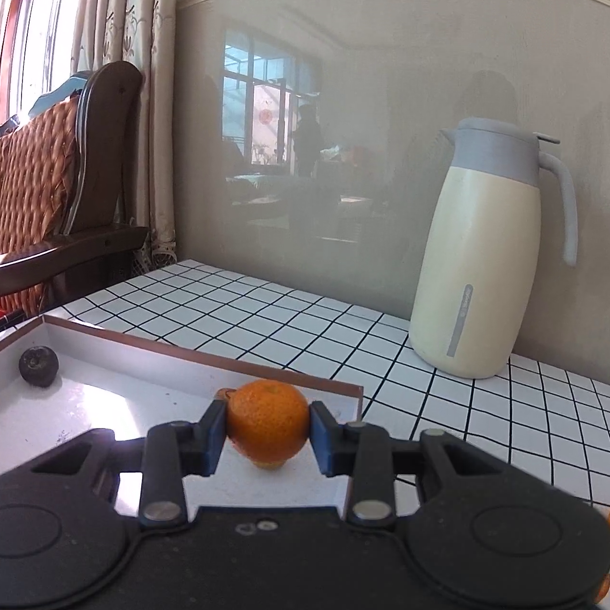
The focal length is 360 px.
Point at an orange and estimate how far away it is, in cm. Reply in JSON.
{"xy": [267, 414], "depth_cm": 12.6}
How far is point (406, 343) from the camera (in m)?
0.408
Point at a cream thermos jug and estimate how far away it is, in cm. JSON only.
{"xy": [478, 270], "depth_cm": 29.6}
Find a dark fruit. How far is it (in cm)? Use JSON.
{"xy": [39, 363], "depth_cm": 28.6}
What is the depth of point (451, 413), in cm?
29.3
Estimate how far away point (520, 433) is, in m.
0.262
